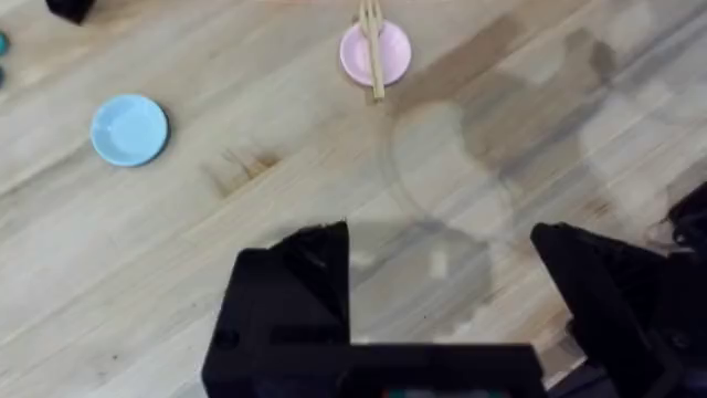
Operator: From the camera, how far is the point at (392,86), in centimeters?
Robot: 45.4
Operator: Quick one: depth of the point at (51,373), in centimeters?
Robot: 40.2
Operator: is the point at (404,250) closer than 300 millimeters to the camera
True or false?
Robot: false
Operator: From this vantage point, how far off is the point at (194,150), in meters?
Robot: 0.437
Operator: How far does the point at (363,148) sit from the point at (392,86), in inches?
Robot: 3.1
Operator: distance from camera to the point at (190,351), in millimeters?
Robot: 409
